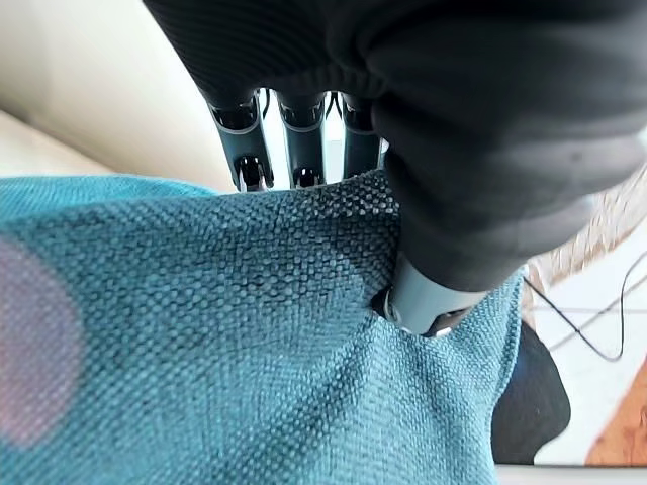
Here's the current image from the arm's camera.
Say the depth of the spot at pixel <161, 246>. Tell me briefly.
Depth: 0.084 m.
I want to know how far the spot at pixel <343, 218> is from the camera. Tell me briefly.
Its depth is about 0.086 m.
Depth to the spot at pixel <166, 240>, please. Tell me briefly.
That's 0.084 m.
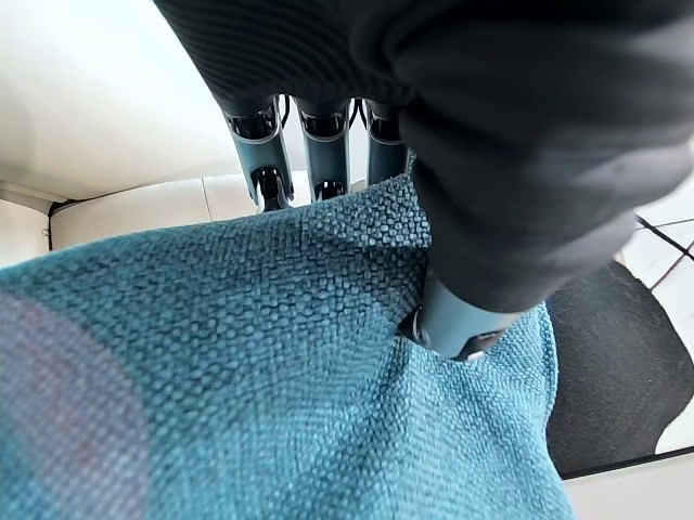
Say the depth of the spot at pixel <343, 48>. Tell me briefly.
Depth: 0.063 m.
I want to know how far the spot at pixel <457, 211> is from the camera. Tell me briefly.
Its depth is about 0.062 m.
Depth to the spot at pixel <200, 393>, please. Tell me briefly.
That's 0.077 m.
